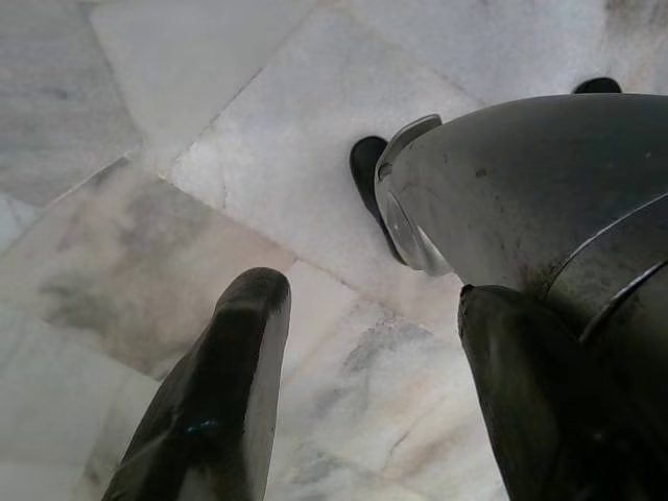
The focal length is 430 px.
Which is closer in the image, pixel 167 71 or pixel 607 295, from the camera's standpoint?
pixel 607 295

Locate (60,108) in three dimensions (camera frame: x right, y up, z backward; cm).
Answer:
(-37.8, 19.2, -58.1)

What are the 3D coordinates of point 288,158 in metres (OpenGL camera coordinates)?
(-0.068, 0.128, -0.603)

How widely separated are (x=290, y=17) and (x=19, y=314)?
1.932 feet

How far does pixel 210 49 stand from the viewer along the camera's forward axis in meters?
0.56

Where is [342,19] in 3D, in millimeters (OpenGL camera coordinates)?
(8, 302, -559)

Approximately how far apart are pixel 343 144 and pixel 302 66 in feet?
0.38

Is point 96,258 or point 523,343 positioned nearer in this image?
point 523,343

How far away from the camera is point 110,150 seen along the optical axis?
59.3 centimetres

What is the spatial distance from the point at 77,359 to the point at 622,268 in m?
0.76

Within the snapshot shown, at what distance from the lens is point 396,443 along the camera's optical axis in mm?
722

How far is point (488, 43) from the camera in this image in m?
0.57

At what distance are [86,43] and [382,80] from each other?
39.5cm

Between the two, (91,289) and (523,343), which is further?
(91,289)

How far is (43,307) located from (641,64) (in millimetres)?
926

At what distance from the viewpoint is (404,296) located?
0.66 metres

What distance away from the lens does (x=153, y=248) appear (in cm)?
63.1

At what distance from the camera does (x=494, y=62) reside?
575 millimetres

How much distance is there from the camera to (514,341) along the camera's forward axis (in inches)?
2.88

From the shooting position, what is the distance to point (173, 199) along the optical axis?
0.61 meters

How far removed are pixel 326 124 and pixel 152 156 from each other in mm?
248
